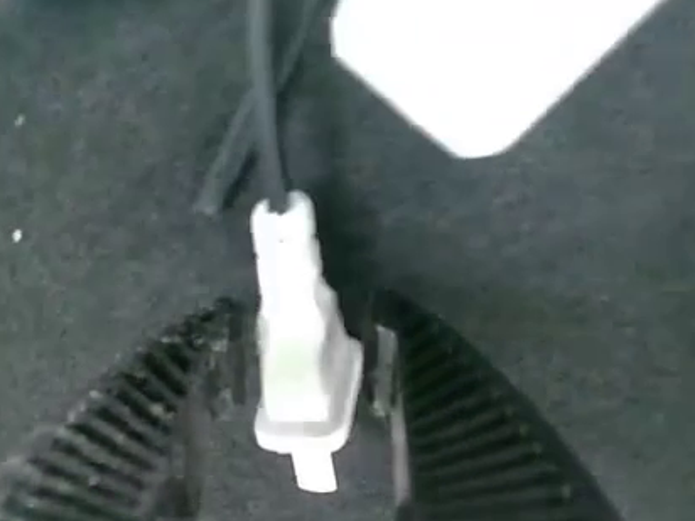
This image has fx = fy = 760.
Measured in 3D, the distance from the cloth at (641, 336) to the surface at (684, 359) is 0.8 centimetres.
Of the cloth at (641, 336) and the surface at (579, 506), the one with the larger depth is the cloth at (641, 336).
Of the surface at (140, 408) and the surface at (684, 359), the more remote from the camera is the surface at (684, 359).
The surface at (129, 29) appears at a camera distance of 10.3 centimetres.
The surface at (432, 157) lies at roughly 11.0 centimetres from the camera.
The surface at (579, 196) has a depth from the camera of 11.2 centimetres.
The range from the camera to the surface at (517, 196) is 11.3 centimetres.
